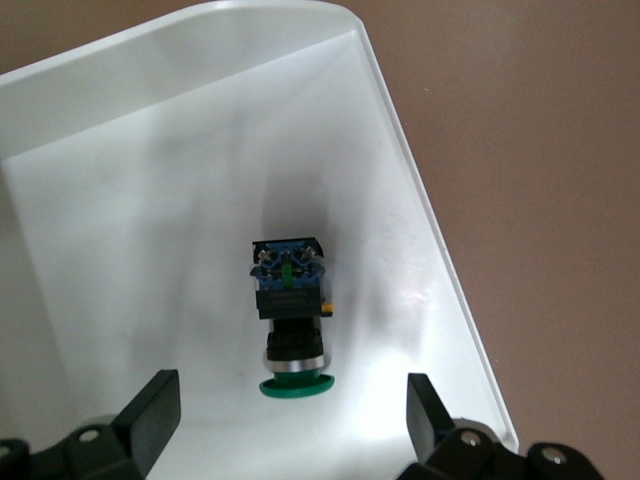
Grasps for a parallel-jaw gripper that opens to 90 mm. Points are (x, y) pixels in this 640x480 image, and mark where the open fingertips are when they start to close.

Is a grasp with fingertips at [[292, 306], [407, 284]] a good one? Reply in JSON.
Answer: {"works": false, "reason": "finger_hits_object"}

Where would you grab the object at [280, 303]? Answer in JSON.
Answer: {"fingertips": [[246, 314], [343, 308]]}

